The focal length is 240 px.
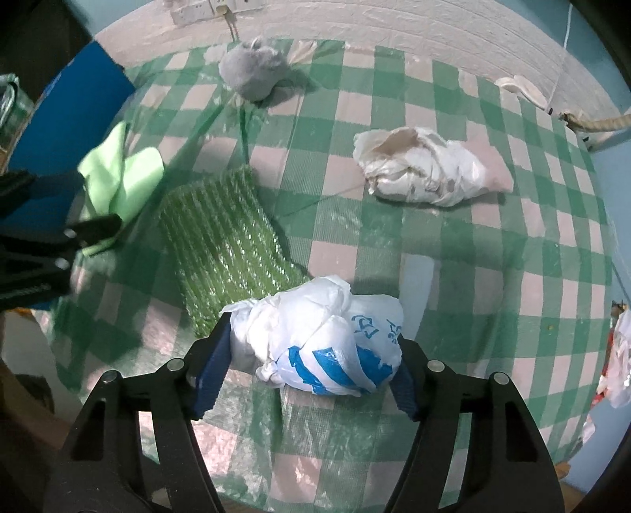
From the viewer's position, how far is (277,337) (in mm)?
85

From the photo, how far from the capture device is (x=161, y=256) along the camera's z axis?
159 mm

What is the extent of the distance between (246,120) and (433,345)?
221 mm

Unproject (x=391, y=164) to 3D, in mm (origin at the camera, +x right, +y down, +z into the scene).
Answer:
(48, -51, 124)

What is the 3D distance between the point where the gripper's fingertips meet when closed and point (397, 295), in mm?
61

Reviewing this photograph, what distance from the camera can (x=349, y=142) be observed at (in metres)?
0.171

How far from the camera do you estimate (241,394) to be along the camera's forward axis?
130mm

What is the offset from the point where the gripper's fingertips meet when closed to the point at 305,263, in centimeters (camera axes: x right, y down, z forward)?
(-0.1, -3.1, 2.7)

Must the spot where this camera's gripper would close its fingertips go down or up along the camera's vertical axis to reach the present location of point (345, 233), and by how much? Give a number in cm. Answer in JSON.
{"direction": "up", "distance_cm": 5.1}

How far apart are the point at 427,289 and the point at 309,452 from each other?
0.127 meters

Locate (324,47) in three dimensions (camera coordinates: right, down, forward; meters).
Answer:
(0.019, -0.204, 0.173)

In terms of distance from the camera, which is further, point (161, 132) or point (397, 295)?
point (161, 132)

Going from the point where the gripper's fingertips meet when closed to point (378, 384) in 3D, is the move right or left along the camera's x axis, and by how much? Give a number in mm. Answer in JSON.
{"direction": "right", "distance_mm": 25}

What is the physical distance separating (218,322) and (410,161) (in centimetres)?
12.7

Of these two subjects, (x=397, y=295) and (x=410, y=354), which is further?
(x=397, y=295)

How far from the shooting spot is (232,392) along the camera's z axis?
0.430ft

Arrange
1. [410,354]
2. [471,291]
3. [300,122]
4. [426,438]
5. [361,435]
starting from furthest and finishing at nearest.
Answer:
1. [300,122]
2. [471,291]
3. [361,435]
4. [410,354]
5. [426,438]

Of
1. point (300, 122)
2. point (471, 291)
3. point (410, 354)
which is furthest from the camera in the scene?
point (300, 122)

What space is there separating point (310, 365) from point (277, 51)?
0.641 ft

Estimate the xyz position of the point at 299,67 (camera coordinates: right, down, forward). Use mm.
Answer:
(-5, -178, 180)

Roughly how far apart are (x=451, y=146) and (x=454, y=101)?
3.78 inches

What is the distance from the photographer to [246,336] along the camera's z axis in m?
0.094

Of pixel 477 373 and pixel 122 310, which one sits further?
pixel 122 310

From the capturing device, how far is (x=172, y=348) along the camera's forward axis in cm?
14.2

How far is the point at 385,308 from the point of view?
0.294 ft

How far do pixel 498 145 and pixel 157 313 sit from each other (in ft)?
1.056

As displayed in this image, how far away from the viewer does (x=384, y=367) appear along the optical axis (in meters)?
0.073
